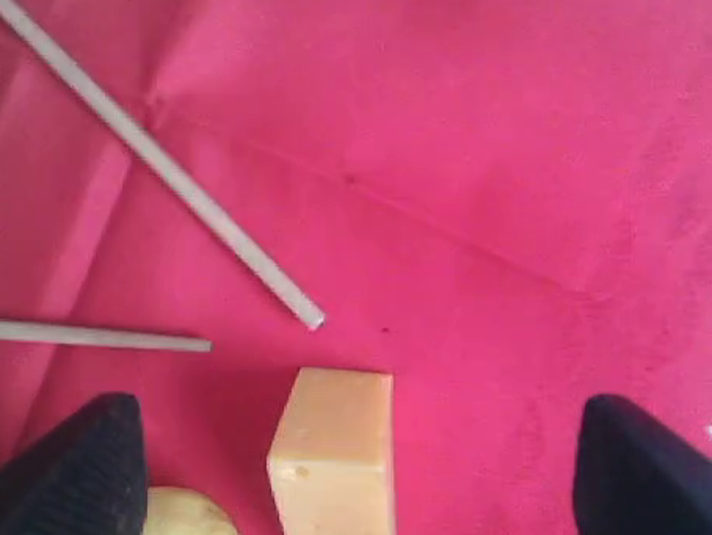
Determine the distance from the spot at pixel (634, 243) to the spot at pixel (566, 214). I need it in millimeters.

24 mm.

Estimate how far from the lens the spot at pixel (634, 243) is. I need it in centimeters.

25.5 cm.

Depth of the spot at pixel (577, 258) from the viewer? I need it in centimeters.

25.7 cm.

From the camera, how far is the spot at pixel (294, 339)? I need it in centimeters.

26.9 cm.

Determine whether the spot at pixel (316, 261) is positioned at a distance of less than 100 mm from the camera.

No.

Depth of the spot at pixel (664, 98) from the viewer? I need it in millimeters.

252 mm.

